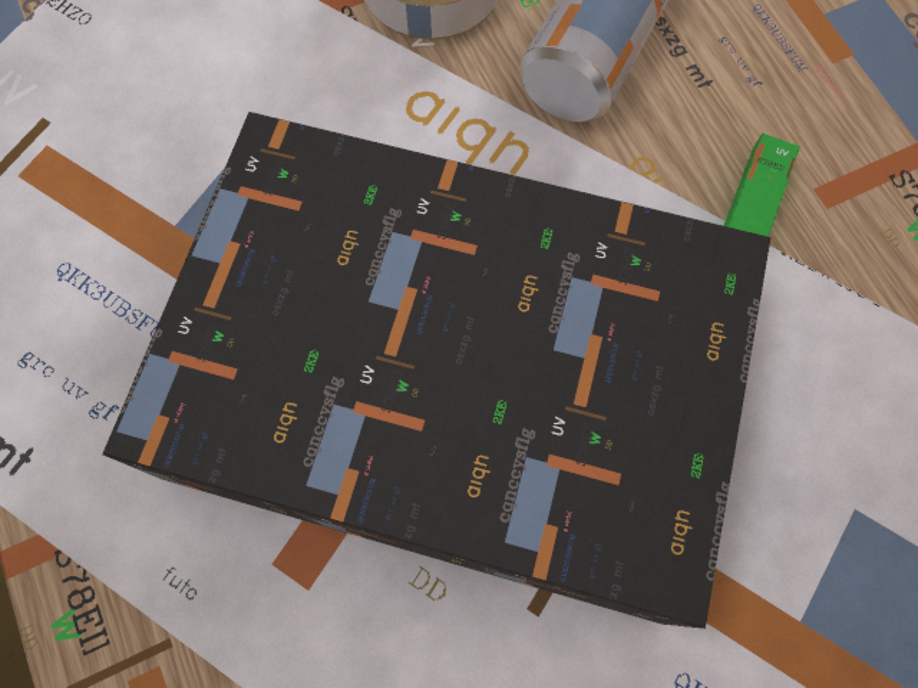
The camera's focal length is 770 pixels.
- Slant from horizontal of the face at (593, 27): 8 degrees
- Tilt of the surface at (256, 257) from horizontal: 0 degrees
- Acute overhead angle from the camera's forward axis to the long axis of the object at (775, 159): 25 degrees
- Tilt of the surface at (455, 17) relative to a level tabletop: 90 degrees
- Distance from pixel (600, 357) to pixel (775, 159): 17 cm
